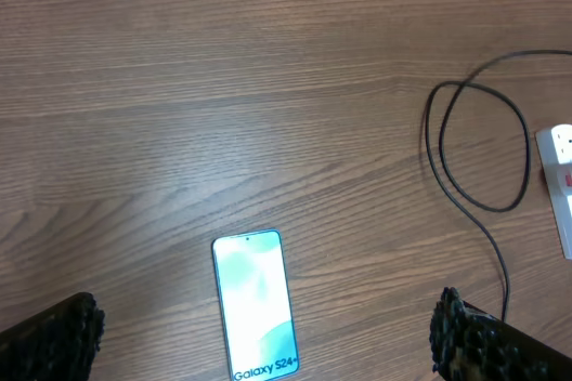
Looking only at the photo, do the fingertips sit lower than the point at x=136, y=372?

No

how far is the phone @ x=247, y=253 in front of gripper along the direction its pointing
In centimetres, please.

23.9cm

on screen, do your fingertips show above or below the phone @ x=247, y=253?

Below

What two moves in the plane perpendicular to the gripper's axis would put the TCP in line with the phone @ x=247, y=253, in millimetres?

Left 26mm, down 157mm

